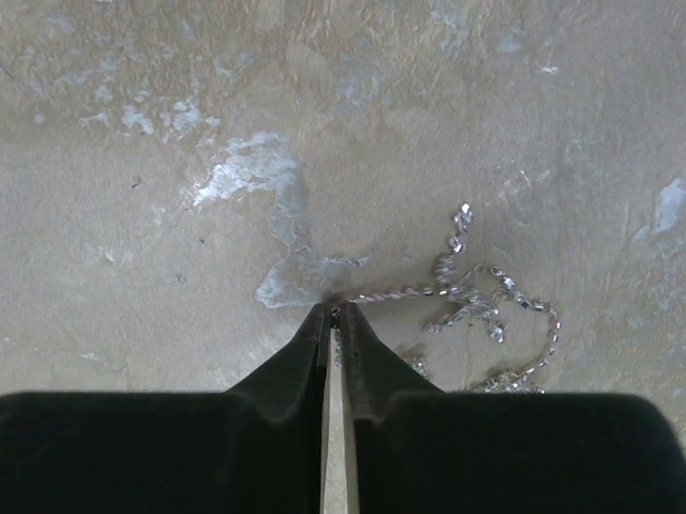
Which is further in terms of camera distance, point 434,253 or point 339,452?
point 434,253

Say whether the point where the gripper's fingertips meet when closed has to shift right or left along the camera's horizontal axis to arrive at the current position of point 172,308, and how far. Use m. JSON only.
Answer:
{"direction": "left", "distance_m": 0.054}

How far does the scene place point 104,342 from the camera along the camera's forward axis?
0.514 feet

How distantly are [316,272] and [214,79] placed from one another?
6.3cm

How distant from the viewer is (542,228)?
14.3cm

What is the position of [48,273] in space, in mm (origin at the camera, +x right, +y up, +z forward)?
(-95, -5, 148)

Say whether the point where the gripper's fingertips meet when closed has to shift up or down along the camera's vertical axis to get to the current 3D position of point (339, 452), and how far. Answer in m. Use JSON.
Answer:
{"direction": "down", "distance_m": 0.035}

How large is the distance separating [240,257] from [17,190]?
0.070 metres

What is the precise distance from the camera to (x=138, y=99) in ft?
0.427

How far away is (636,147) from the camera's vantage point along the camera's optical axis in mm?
134

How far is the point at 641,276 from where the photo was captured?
148mm

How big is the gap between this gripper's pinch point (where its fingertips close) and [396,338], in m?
0.023

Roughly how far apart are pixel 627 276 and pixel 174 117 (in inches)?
5.78

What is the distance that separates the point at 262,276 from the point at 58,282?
67mm

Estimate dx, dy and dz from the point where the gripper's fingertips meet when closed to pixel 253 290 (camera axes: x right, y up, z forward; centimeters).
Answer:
(-2.6, 0.7, 0.1)

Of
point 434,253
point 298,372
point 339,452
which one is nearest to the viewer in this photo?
point 298,372

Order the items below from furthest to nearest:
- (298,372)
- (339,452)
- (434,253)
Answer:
(434,253), (339,452), (298,372)

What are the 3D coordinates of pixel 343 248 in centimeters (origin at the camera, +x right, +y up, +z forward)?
(0.0, 0.2, 14.5)

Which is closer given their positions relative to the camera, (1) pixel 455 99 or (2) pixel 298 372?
(2) pixel 298 372

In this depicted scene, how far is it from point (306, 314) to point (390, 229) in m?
0.039

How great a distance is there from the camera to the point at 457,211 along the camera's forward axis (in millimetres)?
141

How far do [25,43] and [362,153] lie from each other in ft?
0.317

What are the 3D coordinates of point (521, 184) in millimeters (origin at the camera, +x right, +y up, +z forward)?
(53, 21, 138)

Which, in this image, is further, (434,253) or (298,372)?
(434,253)

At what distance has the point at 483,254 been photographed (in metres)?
0.145

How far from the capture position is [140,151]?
13.5 cm

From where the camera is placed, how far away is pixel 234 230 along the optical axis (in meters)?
0.143
